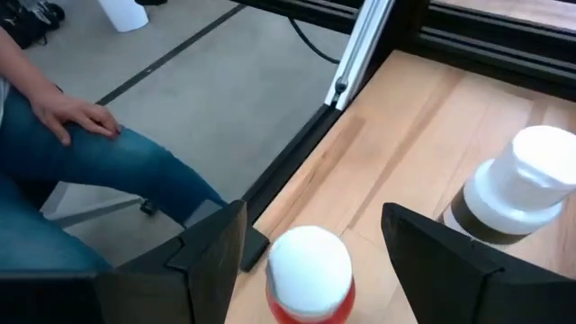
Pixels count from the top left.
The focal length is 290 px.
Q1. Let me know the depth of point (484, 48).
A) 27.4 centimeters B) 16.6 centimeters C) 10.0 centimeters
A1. A

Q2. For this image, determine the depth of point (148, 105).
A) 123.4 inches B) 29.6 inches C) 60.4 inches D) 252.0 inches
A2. C

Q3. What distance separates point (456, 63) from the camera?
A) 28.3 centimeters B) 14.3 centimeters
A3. A

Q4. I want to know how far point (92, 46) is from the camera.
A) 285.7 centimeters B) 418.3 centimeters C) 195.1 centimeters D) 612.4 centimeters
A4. C

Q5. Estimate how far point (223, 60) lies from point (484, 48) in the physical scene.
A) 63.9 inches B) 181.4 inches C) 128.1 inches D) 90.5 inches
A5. A

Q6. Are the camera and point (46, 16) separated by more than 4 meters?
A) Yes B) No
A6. B

